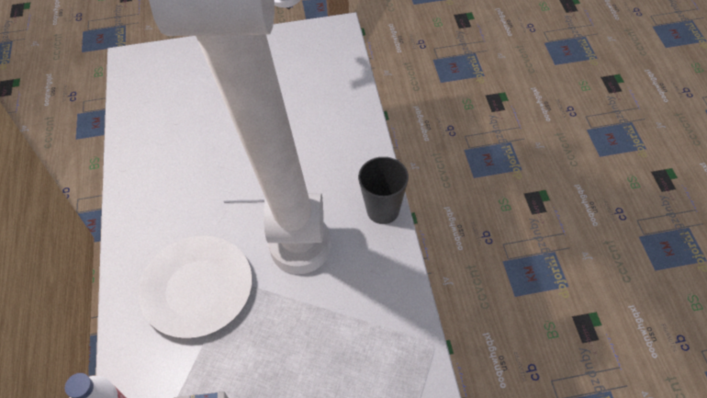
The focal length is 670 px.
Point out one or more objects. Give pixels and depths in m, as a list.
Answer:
- cup [383,183]: 1.120 m

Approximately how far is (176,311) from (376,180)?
378 millimetres

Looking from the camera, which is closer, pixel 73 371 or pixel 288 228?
pixel 288 228

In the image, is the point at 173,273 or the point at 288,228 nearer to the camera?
the point at 288,228

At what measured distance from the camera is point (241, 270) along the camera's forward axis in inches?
41.84

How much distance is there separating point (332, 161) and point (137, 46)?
1.657 ft

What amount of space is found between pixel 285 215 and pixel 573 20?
181.4 cm

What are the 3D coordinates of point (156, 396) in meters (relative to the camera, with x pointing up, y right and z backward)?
(-0.284, -0.283, -0.972)

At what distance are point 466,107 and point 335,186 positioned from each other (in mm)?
1110

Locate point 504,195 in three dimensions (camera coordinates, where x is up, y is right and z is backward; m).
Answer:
(0.011, 0.445, -1.972)

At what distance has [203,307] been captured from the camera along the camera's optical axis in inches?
41.00

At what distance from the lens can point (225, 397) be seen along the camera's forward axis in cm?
89.4

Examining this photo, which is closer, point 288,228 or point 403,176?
point 288,228

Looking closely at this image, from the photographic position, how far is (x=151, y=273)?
3.493ft

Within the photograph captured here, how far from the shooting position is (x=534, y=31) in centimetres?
234.9

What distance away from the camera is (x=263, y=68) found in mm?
603

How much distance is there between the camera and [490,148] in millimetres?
2070

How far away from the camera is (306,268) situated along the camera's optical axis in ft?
3.472
